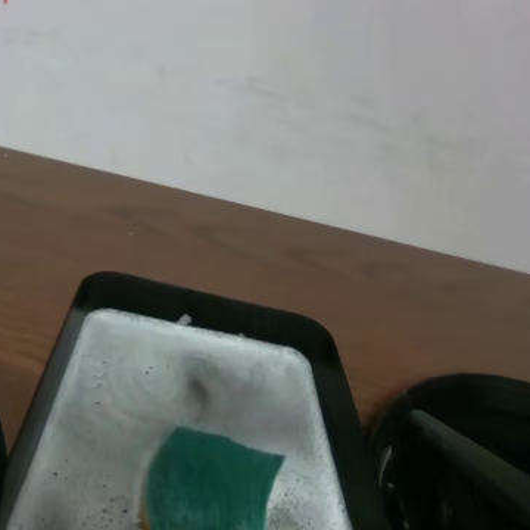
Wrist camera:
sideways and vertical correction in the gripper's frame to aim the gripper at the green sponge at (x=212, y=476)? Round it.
right 1 cm and down 12 cm
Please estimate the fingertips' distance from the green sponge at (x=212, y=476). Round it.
16 cm
